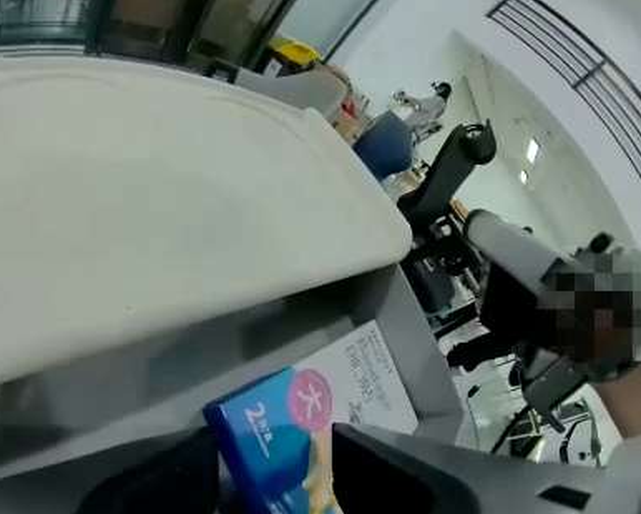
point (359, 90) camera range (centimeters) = 305
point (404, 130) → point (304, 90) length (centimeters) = 100
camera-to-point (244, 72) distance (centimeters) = 84
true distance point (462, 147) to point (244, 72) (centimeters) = 98
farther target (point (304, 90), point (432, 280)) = point (432, 280)
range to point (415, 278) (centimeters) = 123
